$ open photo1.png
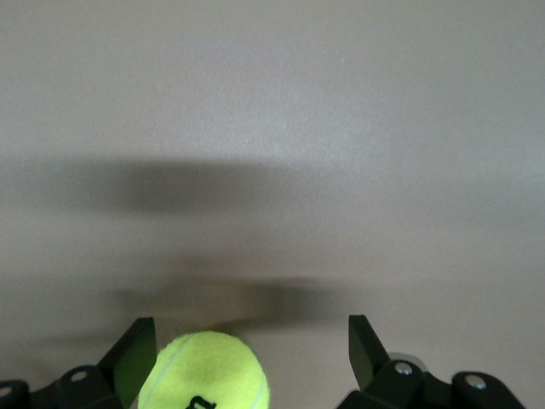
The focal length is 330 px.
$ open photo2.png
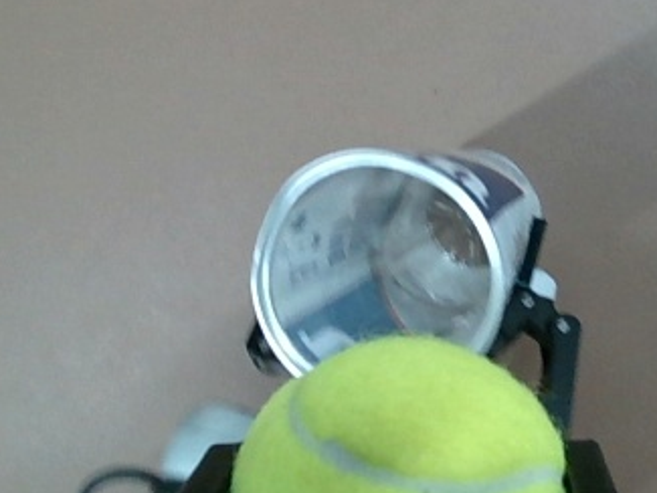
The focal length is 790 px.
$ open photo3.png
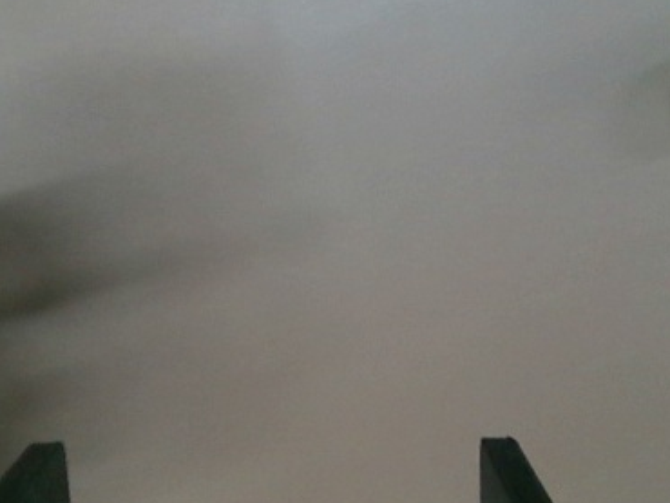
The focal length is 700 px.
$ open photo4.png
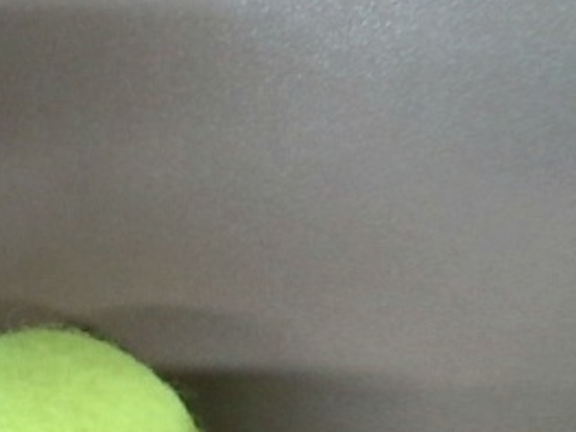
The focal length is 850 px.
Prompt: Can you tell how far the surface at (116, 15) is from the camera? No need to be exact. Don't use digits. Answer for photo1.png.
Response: Seventeen centimetres.

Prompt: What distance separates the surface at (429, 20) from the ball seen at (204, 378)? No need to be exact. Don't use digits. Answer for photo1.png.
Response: Twenty-three centimetres.

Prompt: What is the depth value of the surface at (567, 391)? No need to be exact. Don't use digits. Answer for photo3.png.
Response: Fifty-five centimetres.

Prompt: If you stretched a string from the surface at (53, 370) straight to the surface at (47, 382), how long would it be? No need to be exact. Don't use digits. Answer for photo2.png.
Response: One centimetre.

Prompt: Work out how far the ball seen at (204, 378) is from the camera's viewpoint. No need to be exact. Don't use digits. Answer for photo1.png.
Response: Fifteen centimetres.

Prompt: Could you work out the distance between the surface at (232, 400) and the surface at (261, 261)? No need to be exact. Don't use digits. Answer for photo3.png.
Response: Eleven centimetres.

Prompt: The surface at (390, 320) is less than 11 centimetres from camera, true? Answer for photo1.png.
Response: No.

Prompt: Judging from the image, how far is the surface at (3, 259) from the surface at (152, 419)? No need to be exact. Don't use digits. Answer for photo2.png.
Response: Thirteen centimetres.

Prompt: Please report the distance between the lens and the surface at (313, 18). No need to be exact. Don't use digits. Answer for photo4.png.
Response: Seventeen centimetres.

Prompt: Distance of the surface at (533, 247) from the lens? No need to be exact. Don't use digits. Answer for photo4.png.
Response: Nineteen centimetres.

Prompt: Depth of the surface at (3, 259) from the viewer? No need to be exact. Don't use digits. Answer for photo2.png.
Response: Fifty-one centimetres.

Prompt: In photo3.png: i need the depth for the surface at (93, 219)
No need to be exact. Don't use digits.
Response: Forty-five centimetres.

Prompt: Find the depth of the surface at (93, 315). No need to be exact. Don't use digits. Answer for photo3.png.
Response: Forty-eight centimetres.

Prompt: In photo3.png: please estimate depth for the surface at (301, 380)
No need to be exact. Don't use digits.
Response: Fifty-two centimetres.

